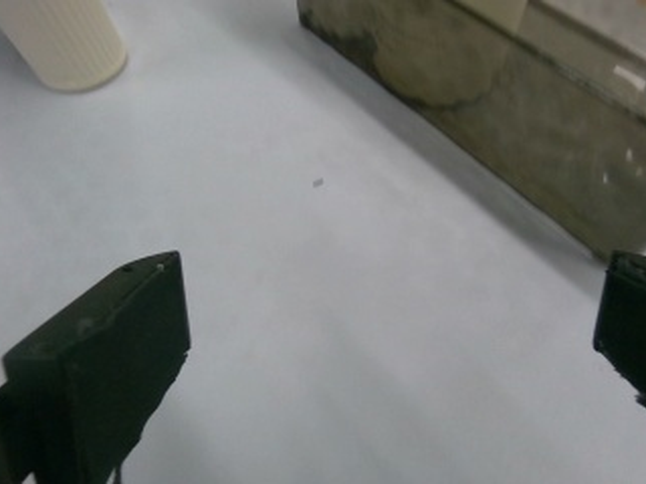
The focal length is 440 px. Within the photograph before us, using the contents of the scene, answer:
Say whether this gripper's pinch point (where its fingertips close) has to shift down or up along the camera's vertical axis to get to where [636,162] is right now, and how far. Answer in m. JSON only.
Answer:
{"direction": "up", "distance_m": 0.036}

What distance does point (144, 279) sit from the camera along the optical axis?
0.077 metres

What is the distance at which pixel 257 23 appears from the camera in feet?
1.013

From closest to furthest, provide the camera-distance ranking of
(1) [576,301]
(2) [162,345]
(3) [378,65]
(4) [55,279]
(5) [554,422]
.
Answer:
(2) [162,345] < (5) [554,422] < (1) [576,301] < (4) [55,279] < (3) [378,65]

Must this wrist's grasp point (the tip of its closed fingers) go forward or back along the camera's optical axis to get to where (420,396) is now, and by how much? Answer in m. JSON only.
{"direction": "forward", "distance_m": 0.068}

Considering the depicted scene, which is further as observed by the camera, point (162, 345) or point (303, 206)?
point (303, 206)

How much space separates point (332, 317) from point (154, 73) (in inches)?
8.01

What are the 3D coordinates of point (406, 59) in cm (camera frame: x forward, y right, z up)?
(23.2, 4.5, 9.8)

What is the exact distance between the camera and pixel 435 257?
0.690 feet

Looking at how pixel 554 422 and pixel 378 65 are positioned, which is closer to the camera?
pixel 554 422

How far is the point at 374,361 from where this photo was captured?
18.8cm

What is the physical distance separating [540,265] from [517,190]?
0.041 m

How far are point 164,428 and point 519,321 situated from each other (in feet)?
0.518

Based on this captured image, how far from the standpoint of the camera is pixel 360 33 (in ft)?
0.826

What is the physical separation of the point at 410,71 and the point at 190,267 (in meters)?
0.154

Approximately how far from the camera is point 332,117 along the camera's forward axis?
26.0 cm

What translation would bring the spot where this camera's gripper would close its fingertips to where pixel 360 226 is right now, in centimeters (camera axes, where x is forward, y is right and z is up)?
(11.0, 0.3, 1.4)

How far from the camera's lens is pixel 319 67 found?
0.282 meters

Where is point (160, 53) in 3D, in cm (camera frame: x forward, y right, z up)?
(29.9, -10.8, 12.6)

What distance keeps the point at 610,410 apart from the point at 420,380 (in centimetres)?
7.8

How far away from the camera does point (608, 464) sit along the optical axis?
16.2cm

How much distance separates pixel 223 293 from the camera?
0.688ft

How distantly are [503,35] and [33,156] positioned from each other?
0.257 m

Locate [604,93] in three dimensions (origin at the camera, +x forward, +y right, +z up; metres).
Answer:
(0.151, 0.102, 0.054)

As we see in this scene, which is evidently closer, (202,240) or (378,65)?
(202,240)

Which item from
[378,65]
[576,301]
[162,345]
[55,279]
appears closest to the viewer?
[162,345]

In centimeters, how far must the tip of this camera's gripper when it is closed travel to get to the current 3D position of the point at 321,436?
9.8
